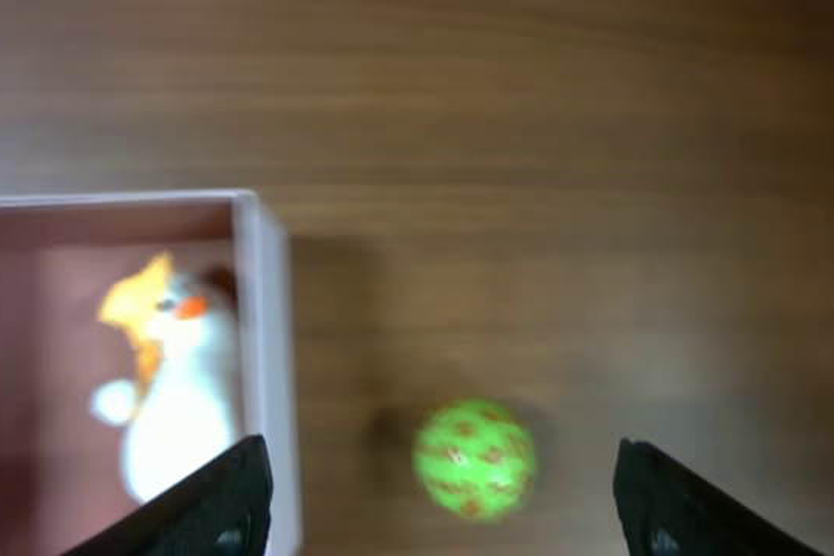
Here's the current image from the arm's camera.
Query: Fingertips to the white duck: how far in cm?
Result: ~19.2 cm
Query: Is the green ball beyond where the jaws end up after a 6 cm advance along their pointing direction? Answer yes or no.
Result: yes
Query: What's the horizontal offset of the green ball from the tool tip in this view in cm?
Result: right 1.0 cm
